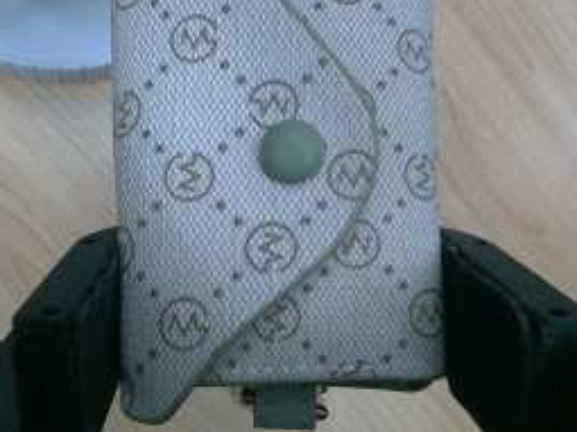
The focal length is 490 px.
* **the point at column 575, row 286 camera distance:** 29.4 cm.
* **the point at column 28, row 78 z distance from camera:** 20.9 cm.
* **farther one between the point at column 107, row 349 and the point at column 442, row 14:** The point at column 442, row 14.
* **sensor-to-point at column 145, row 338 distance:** 7.1 cm.
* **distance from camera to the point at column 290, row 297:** 7.3 cm.
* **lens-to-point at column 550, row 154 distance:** 29.8 cm.
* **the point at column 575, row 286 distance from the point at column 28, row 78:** 30.7 cm.
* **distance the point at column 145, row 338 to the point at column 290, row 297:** 2.2 cm.
